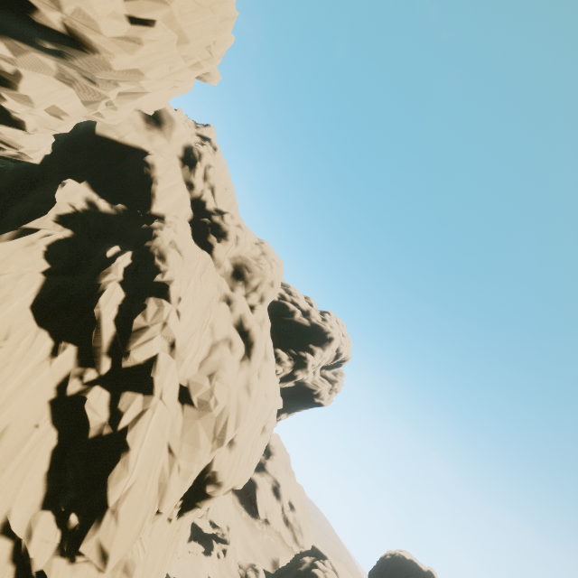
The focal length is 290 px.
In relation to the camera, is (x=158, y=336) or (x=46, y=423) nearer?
(x=46, y=423)

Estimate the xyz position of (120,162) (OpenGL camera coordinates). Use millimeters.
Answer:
(-15071, 11354, -25859)

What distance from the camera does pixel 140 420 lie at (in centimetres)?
1577

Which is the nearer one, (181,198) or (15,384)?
(15,384)

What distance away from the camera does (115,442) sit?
14.6 meters

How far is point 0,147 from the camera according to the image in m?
18.0

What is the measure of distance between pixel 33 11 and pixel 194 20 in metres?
5.83

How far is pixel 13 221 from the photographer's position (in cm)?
1948

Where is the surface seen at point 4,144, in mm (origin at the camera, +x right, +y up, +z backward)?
(-17470, 8887, -17719)

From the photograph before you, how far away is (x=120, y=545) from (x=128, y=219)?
20.8m

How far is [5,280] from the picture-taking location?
1410 cm

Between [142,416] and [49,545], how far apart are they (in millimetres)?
5677

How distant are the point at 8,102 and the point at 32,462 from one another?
17446 millimetres

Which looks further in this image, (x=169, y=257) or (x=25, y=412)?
(x=169, y=257)

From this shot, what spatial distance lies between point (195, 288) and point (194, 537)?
6062cm

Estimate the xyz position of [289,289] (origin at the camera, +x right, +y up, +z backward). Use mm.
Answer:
(75, -75, -48219)

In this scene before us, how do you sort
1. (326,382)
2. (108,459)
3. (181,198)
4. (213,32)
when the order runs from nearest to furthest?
(108,459), (213,32), (181,198), (326,382)

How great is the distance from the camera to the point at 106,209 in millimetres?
22281

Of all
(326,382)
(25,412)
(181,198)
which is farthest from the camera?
(326,382)

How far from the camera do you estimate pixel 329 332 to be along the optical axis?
4694cm

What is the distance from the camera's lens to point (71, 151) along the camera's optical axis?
24109mm

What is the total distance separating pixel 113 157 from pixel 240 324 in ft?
60.7

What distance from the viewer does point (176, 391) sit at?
18344mm
